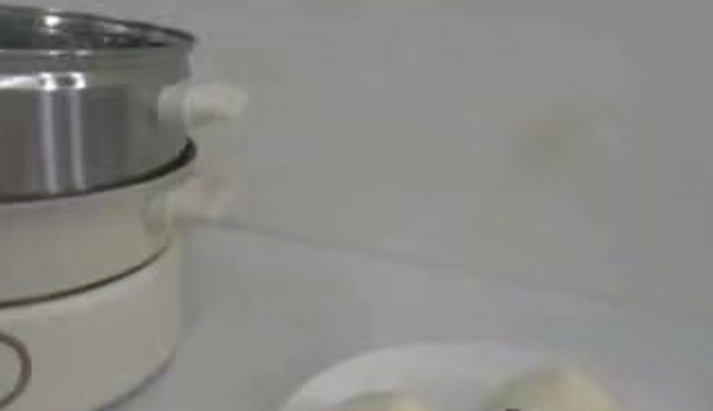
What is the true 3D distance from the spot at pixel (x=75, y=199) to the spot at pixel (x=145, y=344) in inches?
~4.7 in

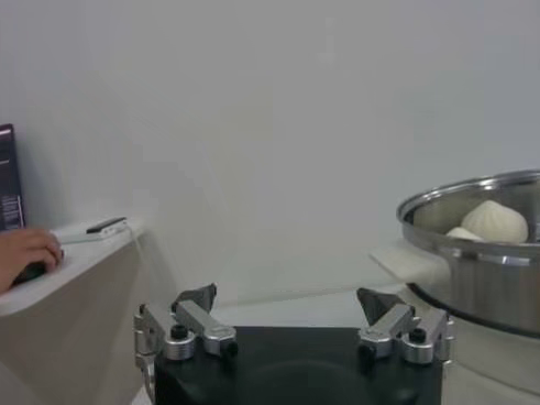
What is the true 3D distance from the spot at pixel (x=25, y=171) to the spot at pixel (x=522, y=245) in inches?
~34.1 in

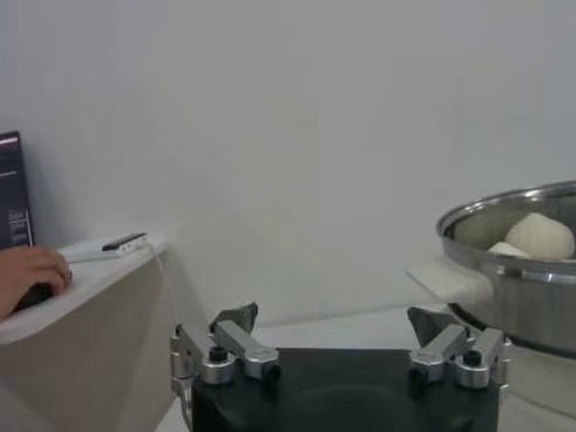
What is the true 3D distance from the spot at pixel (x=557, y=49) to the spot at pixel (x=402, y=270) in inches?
~17.5 in

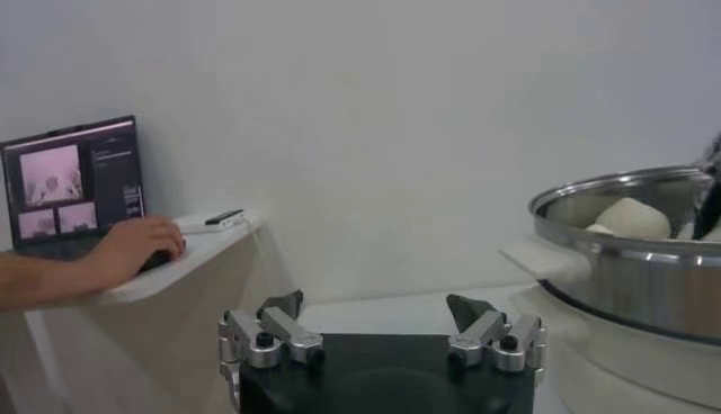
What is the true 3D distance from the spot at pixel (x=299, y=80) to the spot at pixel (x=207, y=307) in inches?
~21.1 in

